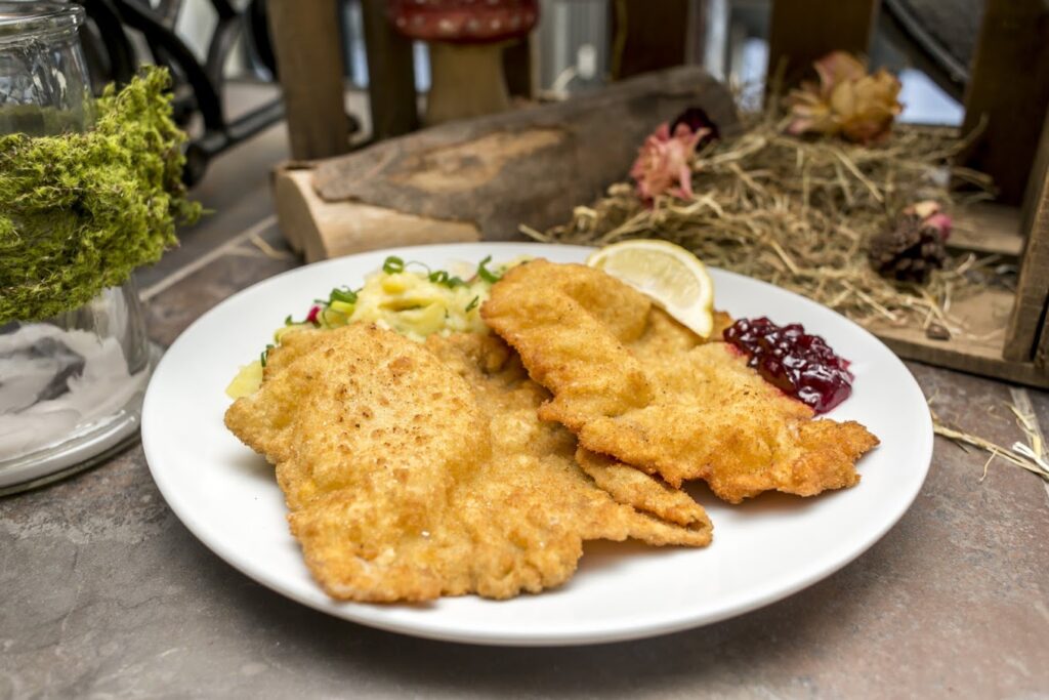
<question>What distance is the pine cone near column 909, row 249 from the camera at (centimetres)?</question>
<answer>70.8 centimetres.</answer>
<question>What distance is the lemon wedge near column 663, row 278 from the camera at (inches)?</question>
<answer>24.7 inches.</answer>
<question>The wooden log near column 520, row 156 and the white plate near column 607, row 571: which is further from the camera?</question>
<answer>The wooden log.</answer>
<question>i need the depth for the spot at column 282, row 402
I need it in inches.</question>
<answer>21.2 inches.</answer>
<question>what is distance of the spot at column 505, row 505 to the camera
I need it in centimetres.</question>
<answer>50.3 centimetres.</answer>
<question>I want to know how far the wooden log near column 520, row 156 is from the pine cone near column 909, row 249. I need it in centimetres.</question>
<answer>21.5 centimetres.</answer>
